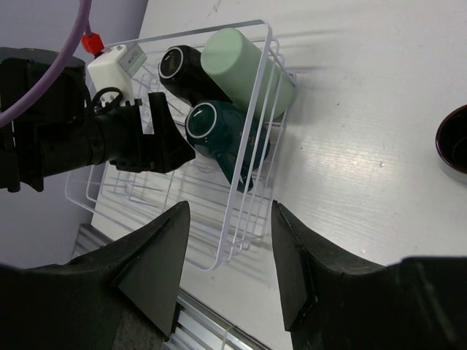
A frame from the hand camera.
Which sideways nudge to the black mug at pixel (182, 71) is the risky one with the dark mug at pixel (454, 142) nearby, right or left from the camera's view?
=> right
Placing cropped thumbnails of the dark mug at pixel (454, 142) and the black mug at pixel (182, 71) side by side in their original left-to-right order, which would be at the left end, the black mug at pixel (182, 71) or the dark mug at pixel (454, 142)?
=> the black mug
